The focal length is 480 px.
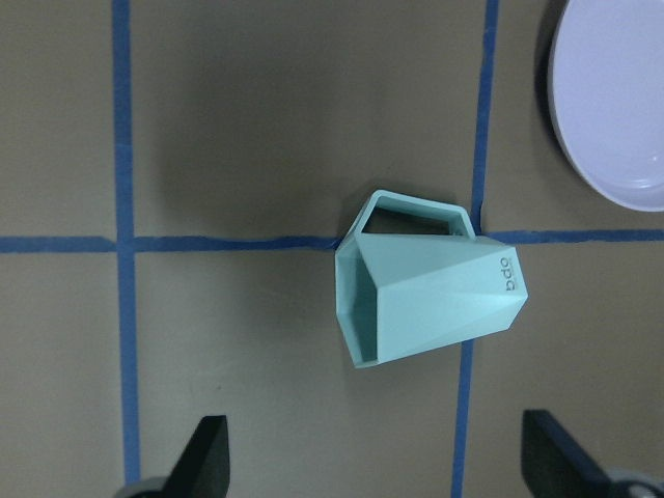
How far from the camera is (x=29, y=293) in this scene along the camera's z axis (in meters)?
0.291

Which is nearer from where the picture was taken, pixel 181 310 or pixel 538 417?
pixel 538 417

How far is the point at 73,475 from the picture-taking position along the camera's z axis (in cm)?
31.4

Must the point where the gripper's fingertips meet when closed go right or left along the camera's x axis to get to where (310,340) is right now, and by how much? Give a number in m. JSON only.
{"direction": "left", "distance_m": 0.029}

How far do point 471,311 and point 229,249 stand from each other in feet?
0.519

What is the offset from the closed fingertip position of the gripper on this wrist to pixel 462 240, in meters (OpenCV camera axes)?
(0.070, -0.064, 0.151)

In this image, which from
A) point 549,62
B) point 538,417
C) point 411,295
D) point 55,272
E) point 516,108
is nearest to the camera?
point 538,417

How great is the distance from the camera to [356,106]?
32.3 cm

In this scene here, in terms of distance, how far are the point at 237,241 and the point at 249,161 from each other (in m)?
0.053

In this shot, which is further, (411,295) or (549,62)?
(549,62)

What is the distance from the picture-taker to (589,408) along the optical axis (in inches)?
16.28

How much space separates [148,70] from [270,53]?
0.074m

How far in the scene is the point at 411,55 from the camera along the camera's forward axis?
32.6 cm

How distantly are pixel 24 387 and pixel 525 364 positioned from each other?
359 mm

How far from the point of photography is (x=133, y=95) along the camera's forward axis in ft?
0.947

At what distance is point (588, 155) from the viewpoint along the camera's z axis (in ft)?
1.177

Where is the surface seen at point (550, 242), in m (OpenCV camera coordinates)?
(0.168, -0.007, 0.376)

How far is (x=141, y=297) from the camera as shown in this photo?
308 mm

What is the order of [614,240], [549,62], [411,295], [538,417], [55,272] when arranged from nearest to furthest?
[538,417] → [411,295] → [55,272] → [549,62] → [614,240]

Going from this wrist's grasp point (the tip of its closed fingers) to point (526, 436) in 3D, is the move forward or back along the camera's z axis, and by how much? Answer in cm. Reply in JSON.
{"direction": "back", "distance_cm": 1.9}

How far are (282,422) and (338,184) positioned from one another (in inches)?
6.86

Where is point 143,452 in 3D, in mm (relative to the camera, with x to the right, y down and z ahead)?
(-128, 136, 323)

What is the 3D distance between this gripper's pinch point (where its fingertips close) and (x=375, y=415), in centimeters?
21.4

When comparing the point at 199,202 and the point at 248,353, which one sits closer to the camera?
the point at 199,202

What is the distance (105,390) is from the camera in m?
0.311

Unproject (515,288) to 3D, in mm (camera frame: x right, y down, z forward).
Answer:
(113, 24, 301)

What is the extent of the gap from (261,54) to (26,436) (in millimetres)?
284
